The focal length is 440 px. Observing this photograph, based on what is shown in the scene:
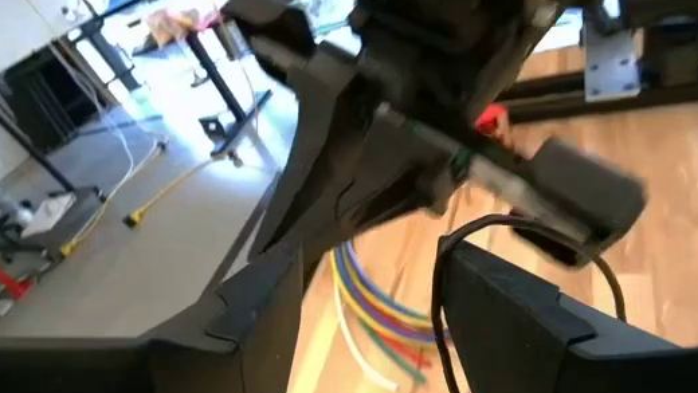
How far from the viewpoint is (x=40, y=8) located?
11.125 feet

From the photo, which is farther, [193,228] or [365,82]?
[193,228]

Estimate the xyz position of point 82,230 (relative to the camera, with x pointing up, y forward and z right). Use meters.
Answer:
(-0.218, 2.693, -1.723)

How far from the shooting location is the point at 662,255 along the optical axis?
363mm

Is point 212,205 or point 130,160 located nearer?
point 212,205

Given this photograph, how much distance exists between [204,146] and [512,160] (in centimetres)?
298.1

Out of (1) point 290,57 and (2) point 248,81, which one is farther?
(2) point 248,81

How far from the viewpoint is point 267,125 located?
2804 millimetres

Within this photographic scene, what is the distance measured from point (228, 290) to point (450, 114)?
0.386 feet

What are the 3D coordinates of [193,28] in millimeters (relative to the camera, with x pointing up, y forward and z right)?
(819, 2052, -759)

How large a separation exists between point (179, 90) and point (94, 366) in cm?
435.6

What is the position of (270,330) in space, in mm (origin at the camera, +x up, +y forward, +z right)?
(-22, 72, -13)

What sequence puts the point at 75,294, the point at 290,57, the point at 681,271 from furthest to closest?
the point at 75,294 → the point at 681,271 → the point at 290,57

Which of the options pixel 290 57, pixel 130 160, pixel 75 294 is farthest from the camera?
pixel 130 160

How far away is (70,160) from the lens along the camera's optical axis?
379.4 cm

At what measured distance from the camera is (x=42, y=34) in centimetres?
343.2

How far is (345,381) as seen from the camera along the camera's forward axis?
38.2 centimetres

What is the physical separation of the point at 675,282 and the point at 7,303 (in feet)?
10.082

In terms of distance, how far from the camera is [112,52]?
13.050 feet

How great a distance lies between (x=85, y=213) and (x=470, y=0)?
125.53 inches

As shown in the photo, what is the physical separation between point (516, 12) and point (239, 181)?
2.356 m

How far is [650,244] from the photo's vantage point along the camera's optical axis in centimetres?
37.3

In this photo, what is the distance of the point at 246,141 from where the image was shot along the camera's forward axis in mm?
2755
